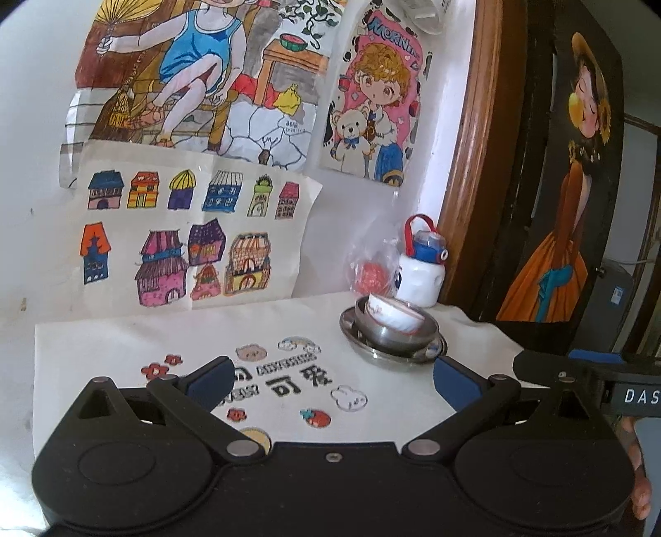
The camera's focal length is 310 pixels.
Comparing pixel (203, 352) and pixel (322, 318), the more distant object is pixel (322, 318).
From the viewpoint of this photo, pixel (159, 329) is 36.2 centimetres away.
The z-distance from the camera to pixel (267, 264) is 50.7 centimetres.
